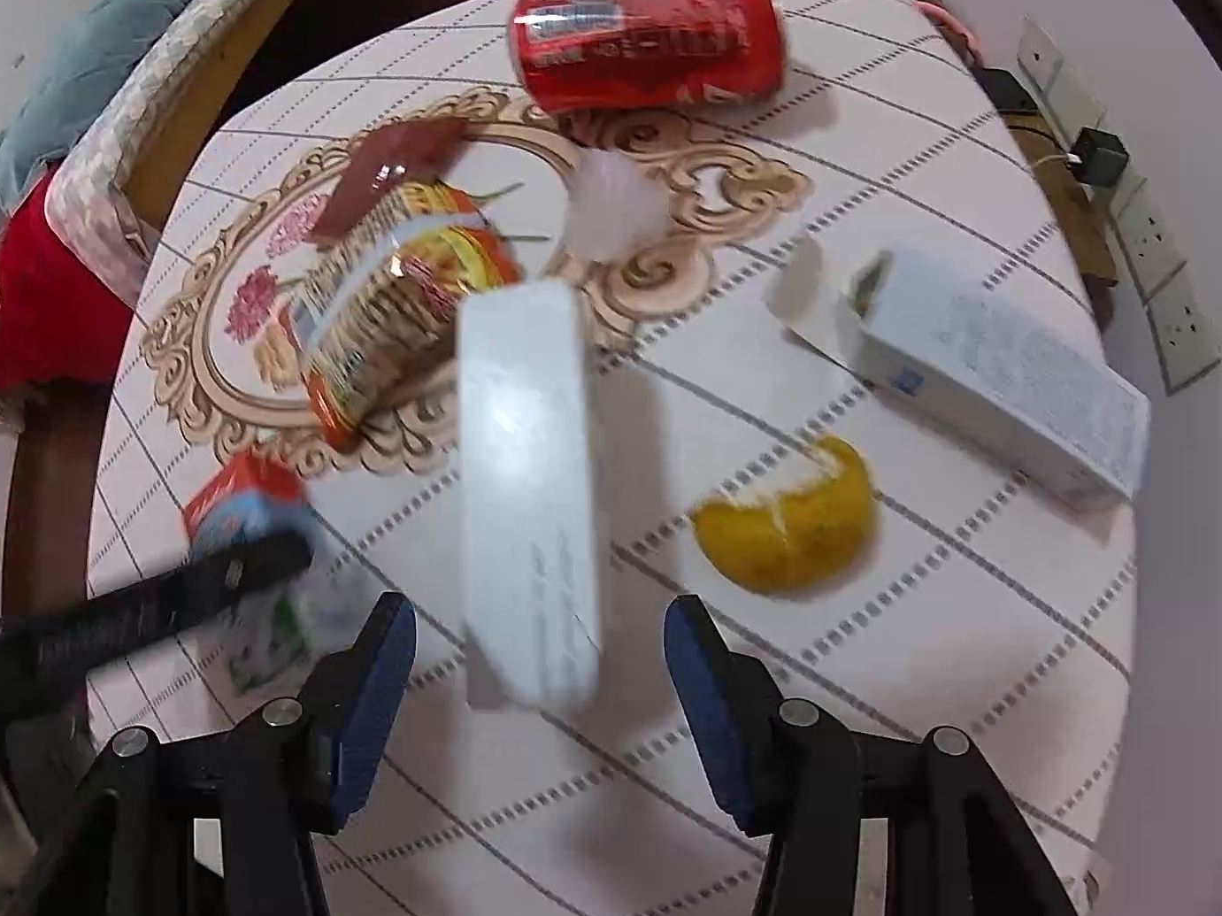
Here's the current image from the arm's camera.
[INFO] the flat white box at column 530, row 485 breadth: 38 mm
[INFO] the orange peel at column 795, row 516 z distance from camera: 130 mm
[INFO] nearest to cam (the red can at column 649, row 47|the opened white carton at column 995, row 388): the opened white carton
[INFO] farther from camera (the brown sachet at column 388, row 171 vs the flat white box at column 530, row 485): the brown sachet
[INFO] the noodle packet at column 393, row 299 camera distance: 187 mm
